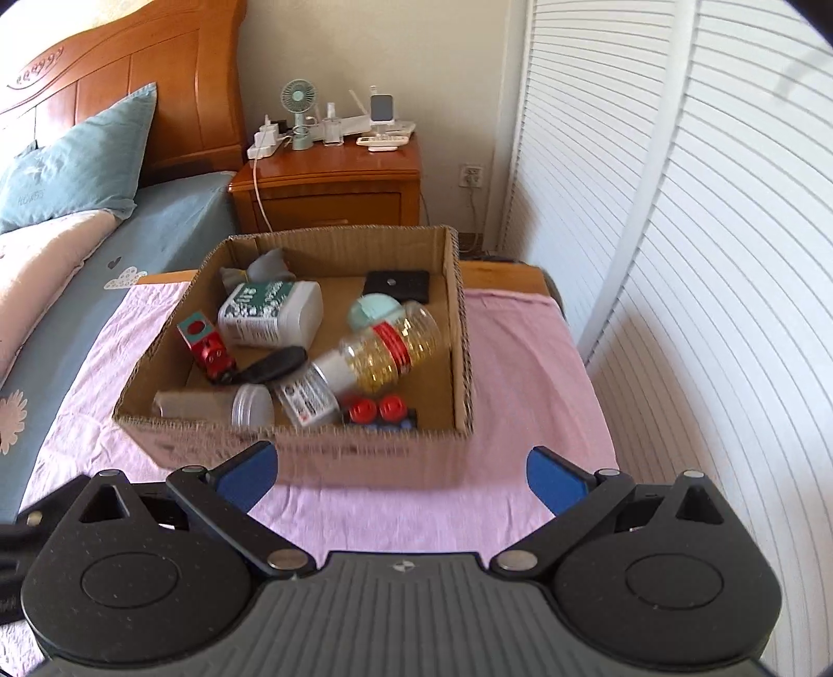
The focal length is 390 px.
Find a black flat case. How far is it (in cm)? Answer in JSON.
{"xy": [398, 284], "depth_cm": 39.8}
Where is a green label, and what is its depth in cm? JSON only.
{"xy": [268, 312], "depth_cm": 31.3}
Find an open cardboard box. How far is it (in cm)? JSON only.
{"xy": [459, 334], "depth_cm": 27.2}
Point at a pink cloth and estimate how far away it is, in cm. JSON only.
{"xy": [520, 375], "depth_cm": 34.4}
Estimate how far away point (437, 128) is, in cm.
110.3
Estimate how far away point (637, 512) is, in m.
0.07
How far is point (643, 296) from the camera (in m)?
0.49
